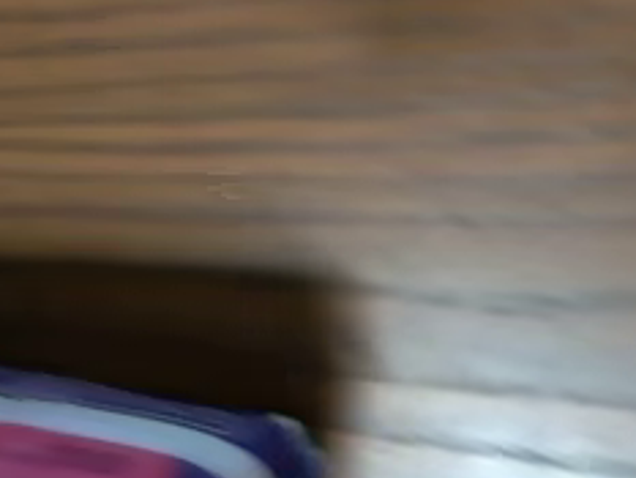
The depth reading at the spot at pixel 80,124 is seven inches.
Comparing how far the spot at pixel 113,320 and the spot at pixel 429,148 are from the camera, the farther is the spot at pixel 113,320.
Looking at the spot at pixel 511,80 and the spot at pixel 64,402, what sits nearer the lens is the spot at pixel 511,80.
